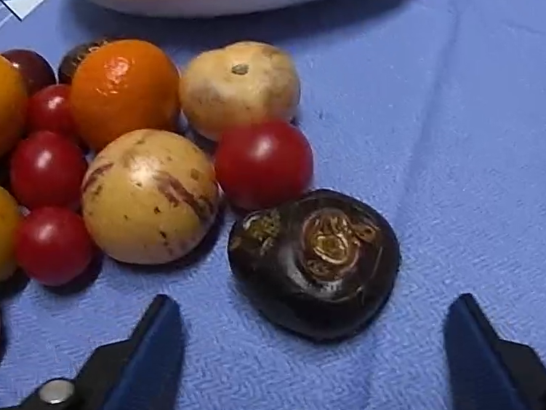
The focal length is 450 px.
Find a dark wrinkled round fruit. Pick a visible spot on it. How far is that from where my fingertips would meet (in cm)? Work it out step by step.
Where the fingertips would meet: pixel (315, 311), depth ≈ 12.9 cm
Dark wrinkled round fruit: pixel (314, 264), depth ≈ 11.5 cm
Ahead = object depth − fingertip depth = 11.5 − 12.9 = -1.4 cm
Right of the fingertips ≈ 0.0 cm
Down from the fingertips ≈ -1.7 cm
Straight-line distance = √(ahead² + right² + down²) = √((-1.4)² + 0.0² + (-1.7)²) = 2.2 cm
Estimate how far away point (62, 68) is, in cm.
17.9
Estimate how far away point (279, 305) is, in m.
0.112
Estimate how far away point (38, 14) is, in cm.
25.9
